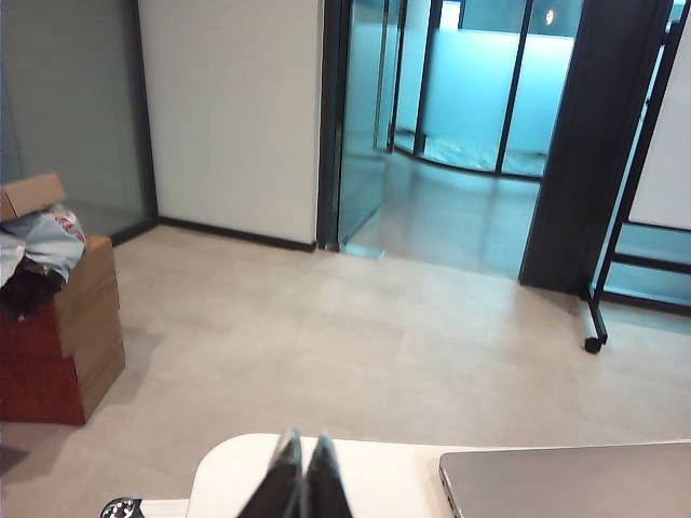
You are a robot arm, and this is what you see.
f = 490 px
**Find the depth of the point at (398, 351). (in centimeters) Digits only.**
183.1

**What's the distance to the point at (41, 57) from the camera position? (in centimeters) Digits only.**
200.0

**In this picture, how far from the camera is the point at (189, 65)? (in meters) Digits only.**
2.460

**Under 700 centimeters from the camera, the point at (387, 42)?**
yep

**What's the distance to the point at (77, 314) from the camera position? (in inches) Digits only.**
51.8

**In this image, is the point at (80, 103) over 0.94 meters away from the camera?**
yep

